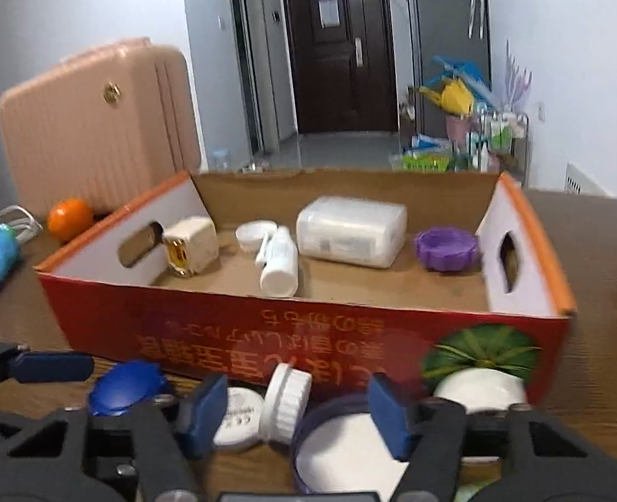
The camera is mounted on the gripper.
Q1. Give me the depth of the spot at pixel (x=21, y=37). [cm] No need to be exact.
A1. Estimated at 250 cm.

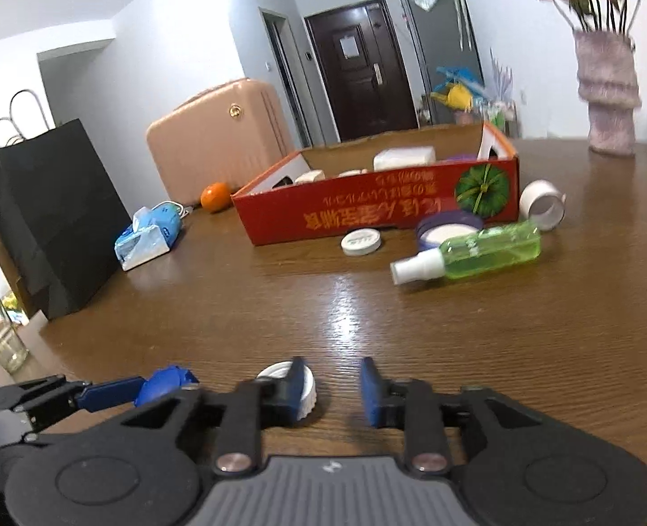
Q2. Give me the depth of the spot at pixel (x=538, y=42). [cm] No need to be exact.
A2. Estimated at 98 cm.

